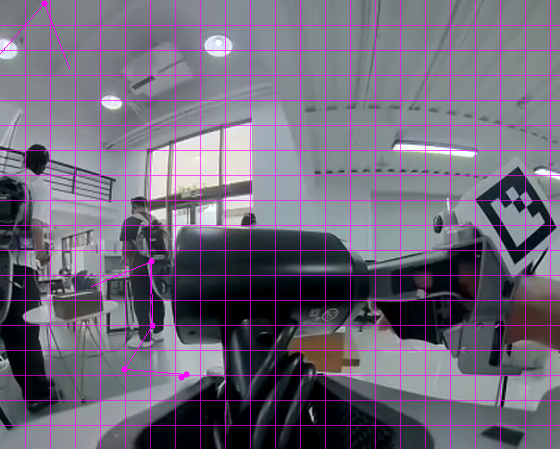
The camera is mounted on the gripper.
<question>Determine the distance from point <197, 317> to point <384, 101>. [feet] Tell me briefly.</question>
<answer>Roughly 8.9 ft in a straight line.</answer>
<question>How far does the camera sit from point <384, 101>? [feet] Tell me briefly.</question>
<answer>About 6.9 ft from the camera.</answer>
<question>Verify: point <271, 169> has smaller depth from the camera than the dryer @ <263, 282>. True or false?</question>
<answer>False</answer>
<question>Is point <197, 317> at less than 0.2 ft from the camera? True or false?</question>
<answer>False</answer>
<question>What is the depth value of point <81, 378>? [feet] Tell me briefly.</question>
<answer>Roughly 2.8 ft from the viewpoint.</answer>
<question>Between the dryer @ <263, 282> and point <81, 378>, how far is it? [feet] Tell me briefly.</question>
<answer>Approximately 6.3 ft.</answer>
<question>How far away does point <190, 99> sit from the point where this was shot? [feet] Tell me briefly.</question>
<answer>About 14.5 ft from the camera.</answer>
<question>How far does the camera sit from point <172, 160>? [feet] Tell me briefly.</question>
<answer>16.6 ft or so.</answer>
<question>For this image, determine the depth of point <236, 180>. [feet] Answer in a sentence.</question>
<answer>Its depth is about 15.1 ft.</answer>
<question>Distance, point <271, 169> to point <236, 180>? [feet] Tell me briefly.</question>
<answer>Around 2.8 ft, point to point.</answer>
